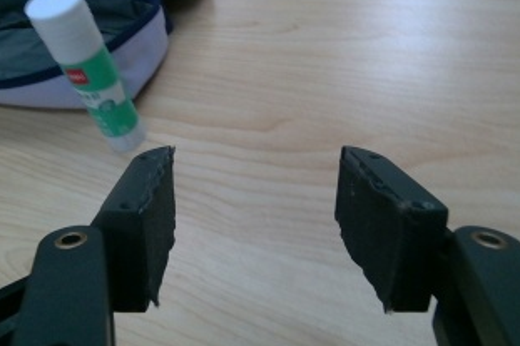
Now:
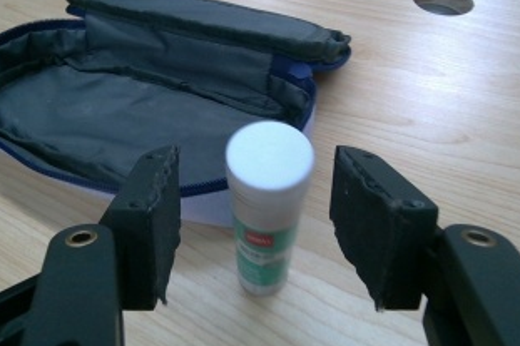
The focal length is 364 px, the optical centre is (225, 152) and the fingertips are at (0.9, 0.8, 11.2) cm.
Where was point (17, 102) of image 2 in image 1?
out of view
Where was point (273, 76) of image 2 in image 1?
[135, 1]
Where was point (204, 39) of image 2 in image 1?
out of view
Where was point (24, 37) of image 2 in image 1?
out of view
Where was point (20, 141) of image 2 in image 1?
out of view
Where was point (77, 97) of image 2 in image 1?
out of view
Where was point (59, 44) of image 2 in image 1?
out of view
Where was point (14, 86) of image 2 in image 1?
out of view
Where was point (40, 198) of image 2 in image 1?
out of view
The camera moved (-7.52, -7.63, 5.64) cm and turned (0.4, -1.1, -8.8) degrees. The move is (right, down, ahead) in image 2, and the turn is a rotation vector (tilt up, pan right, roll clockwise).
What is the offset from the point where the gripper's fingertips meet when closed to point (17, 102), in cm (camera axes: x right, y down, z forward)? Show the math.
Match in image 1: out of view, so can't triangulate
Depth by eye ≈ 24.3 cm
Right of the camera = (x - centre x) × depth / focal length = (17 - 225) × 24.3 / 364 = -13.9 cm
Down from the camera = (y - centre y) × depth / focal length = (102 - 152) × 24.3 / 364 = -3.3 cm
Offset = (right, down, depth) - fingertips = (-13.9, -3.3, 24.3) - (0.9, 0.8, 11.2) = (-14.8, -4.1, 13.1) cm
Would the fingertips close on that exact spot? no
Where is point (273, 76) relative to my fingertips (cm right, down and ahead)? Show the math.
Match in image 1: (135, 1)
Lens distortion: small
With the camera's turn undone = (135, 1) rotated by (-0.4, 1.1, 8.8) degrees = (166, -7)
Shift in x = 166 - 273 = -107 px
Pixels from centre = 166 - 225 = -59 px
Depth = (focal length × move right - pixels from centre × move ahead) / shift = (364 × (-7.52) - (-59) × 5.64) / (-107) = (-2737.28 - (-332.76)) / (-107) = -2404.52 / (-107) = 22.5 cm
Right of the camera = (x - centre x) × depth / focal length = (273 - 225) × 22.5 / 364 = 3.0 cm
Down from the camera = (y - centre y) × depth / focal length = (76 - 152) × 22.5 / 364 = -4.7 cm
Offset = (right, down, depth) - fingertips = (3.0, -4.7, 22.5) - (0.9, 0.8, 11.2) = (2.1, -5.5, 11.3) cm
Would the fingertips close on that exact spot? no
